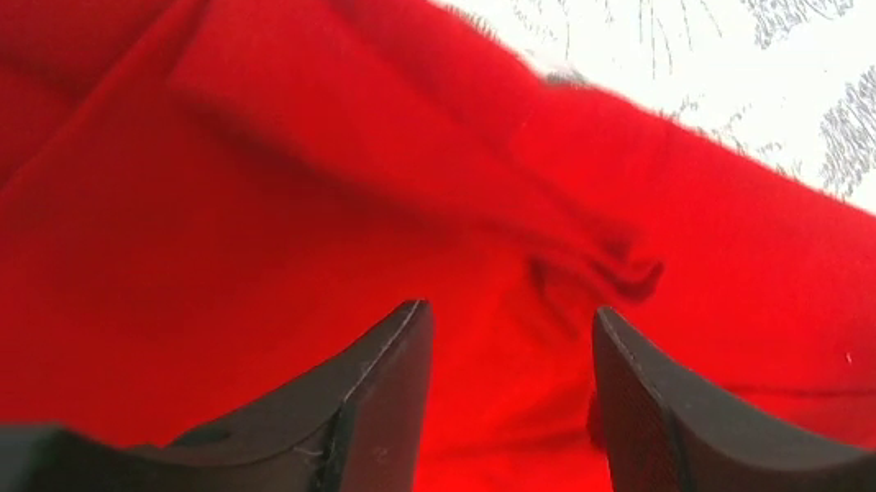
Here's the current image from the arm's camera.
Query: how far ahead along the gripper direction is the red cloth seen at 260,148
Measure in centimeters.
Result: Roughly 3 cm ahead of the tips.
Query: How much do the fingers need to go left or right to get in line with the red cloth seen at 260,148? Measure in centimeters.
Result: About 6 cm to the left, I think.
